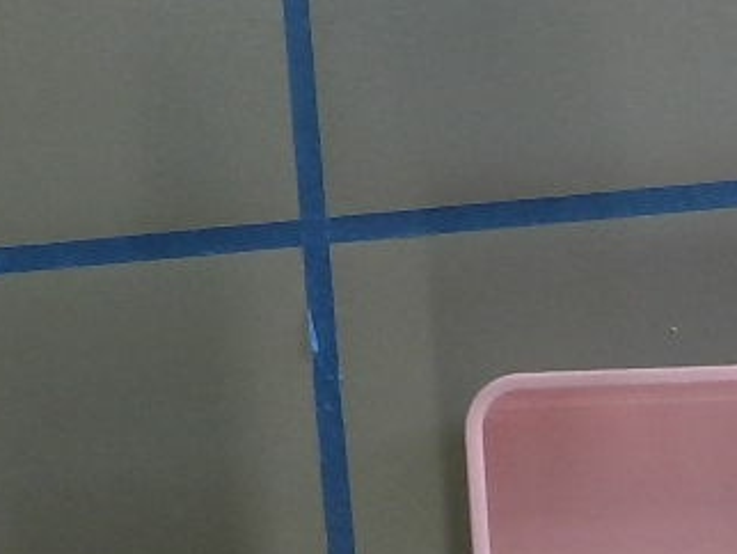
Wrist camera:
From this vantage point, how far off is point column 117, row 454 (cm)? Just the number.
38.5
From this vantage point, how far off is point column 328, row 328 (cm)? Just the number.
38.9
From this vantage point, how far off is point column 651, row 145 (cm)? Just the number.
39.4
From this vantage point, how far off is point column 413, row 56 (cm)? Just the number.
39.8
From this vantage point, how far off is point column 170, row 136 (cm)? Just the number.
39.6
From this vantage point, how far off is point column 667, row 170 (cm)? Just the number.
39.3
